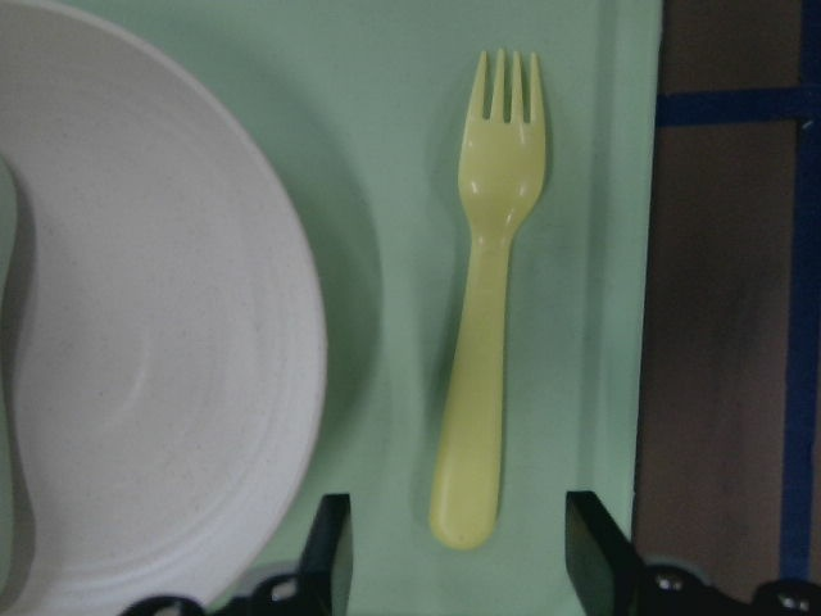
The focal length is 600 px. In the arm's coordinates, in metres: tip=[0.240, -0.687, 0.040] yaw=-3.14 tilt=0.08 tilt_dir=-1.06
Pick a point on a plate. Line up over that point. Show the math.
Plate: pixel (163, 321)
Where the gripper would land: (454, 483)
Offset right in the image: about -0.094 m
Offset up in the image: about 0.055 m
Image right, in the arm's axes = (cos(yaw), sin(yaw)) = (cos(-3.14), sin(-3.14)) = (-1.000, -0.002)
Image up, in the arm's axes = (-sin(yaw), cos(yaw)) = (0.002, -1.000)
Move = offset right * image right + offset up * image up = -0.094 * (-1.000, -0.002) + 0.055 * (0.002, -1.000) = (0.094, -0.055) m
Target = tip + move = (0.240, -0.687) + (0.094, -0.055) = (0.334, -0.742) m
Distance to move = sqrt(0.094^2 + (-0.055)^2) = 0.109 m
Already lined up (within 0.02 m)? 0.109 >= 0.02, so no
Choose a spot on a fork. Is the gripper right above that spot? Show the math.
Fork: pixel (503, 157)
Where the gripper would land: (454, 483)
Offset right in the image: about 0.016 m
Offset up in the image: about 0.103 m
Image right, in the arm's axes = (cos(yaw), sin(yaw)) = (cos(-3.14), sin(-3.14)) = (-1.000, -0.002)
Image up, in the arm's axes = (-sin(yaw), cos(yaw)) = (0.002, -1.000)
Move = offset right * image right + offset up * image up = 0.016 * (-1.000, -0.002) + 0.103 * (0.002, -1.000) = (-0.016, -0.103) m
Target = tip + move = (0.240, -0.687) + (-0.016, -0.103) = (0.224, -0.790) m
Distance to move = sqrt((-0.016)^2 + (-0.103)^2) = 0.104 m
Lined up (within 0.02 m)? 0.104 >= 0.02, so no
